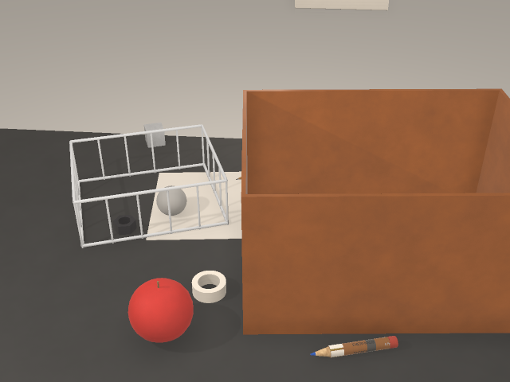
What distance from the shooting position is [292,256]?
30.02 inches

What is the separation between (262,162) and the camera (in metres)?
1.031

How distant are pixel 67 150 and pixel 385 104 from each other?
25.49 inches

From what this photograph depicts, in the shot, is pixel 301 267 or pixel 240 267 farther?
pixel 240 267

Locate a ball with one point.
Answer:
[174, 201]

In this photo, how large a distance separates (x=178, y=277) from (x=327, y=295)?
246mm

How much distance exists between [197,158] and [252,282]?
19.35 inches

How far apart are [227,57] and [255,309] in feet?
8.982

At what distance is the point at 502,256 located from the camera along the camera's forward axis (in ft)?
2.510

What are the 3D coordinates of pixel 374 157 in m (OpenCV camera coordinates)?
(0.197, -0.056, 1.027)

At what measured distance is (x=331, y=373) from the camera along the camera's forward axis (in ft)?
2.557

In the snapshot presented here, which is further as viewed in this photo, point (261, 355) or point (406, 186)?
point (406, 186)

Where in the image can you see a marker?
(358, 347)

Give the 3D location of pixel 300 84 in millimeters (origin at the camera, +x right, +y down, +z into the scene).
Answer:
(226, -525, 3090)

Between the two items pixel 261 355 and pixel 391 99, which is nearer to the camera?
pixel 261 355

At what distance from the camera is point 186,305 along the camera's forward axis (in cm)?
79.9

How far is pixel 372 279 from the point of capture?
784mm

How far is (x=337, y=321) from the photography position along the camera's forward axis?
82.3 cm

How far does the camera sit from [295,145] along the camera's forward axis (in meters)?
1.014
